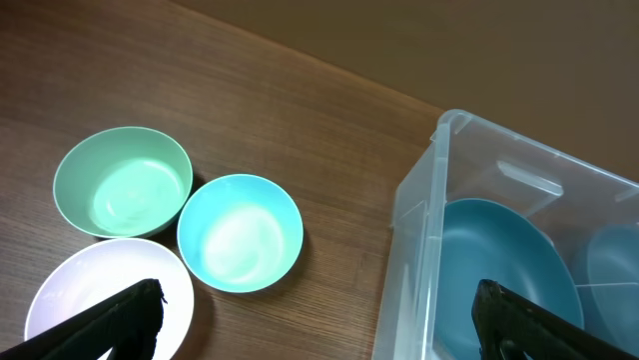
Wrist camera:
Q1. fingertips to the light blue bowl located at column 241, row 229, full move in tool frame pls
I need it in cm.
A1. Left by 8.9 cm, down by 13.5 cm, forward by 23.0 cm.

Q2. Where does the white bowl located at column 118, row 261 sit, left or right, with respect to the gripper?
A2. Left.

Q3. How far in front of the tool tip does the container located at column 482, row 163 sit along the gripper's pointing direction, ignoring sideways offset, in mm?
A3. 279 mm.

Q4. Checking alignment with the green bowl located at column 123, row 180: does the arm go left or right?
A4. Left.

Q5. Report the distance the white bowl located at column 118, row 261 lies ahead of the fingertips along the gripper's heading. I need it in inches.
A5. 6.5 in.

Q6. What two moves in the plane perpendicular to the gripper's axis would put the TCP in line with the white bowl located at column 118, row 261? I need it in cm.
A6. Left by 18.7 cm, down by 12.6 cm.

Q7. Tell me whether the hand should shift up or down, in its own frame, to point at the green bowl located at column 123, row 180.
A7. Down.

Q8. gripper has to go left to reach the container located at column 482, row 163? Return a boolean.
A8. False

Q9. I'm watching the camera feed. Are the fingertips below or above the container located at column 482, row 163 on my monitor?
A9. Below.

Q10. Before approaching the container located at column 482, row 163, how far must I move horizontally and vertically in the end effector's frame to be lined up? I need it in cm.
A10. Right by 19.0 cm, down by 7.6 cm.

